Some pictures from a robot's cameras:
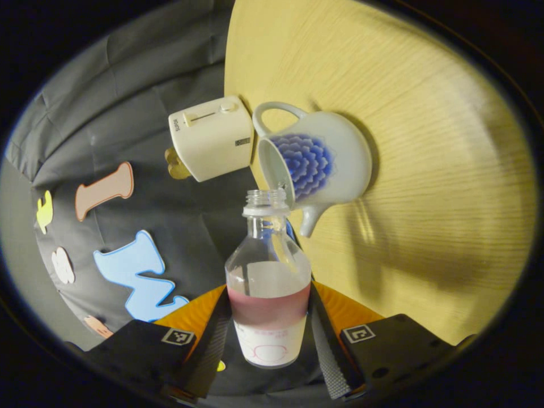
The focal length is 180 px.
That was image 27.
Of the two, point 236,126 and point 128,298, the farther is point 128,298.
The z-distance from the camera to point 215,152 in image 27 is 37.7 cm.
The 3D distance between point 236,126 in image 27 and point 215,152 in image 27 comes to 8.3 cm.
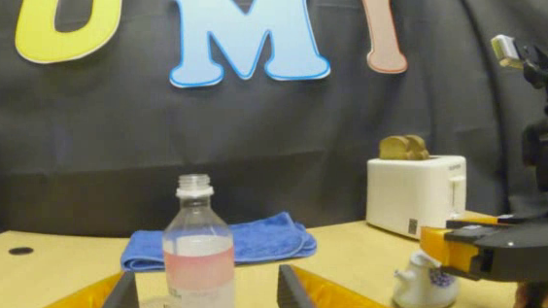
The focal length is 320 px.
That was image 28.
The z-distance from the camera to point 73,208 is 58.2 cm.
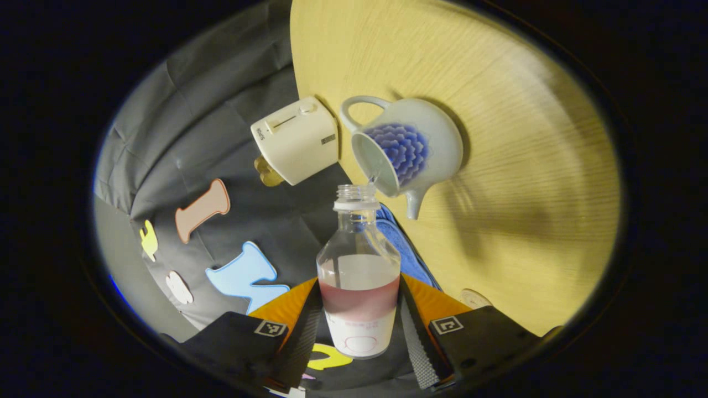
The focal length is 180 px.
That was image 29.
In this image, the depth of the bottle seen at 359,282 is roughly 9.9 cm.
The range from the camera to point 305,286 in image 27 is 10.5 cm.
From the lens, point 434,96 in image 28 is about 83.9 cm away.
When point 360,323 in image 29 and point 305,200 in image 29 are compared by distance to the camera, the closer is point 360,323 in image 29.
